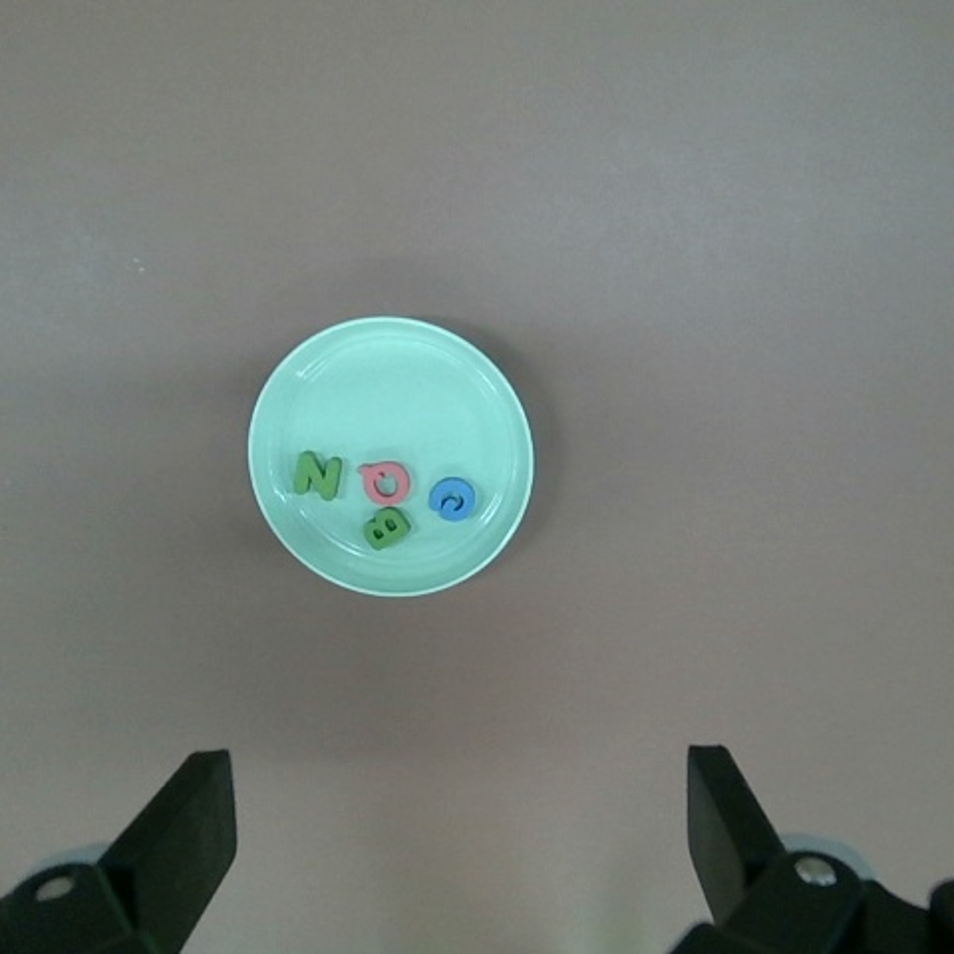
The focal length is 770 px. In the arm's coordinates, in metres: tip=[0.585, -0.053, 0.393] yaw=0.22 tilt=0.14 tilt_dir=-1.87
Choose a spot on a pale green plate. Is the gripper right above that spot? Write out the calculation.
Pale green plate: pixel (477, 406)
Spot straight below the gripper: (527, 439)
Offset right in the picture ≈ -0.036 m
Offset up in the picture ≈ 0.019 m
Picture right, in the arm's axes = (cos(yaw), sin(yaw)) = (cos(0.22), sin(0.22)) = (0.976, 0.218)
Picture up, in the arm's axes = (-sin(yaw), cos(yaw)) = (-0.218, 0.976)
Move = offset right * picture right + offset up * picture up = -0.036 * (0.976, 0.218) + 0.019 * (-0.218, 0.976) = (-0.039, 0.011) m
Goal = tip + move = (0.585, -0.053) + (-0.039, 0.011) = (0.546, -0.042) m
Distance to move = sqrt((-0.039)^2 + 0.011^2) = 0.041 m
Lined up (within 0.02 m)? 0.041 >= 0.02, so no
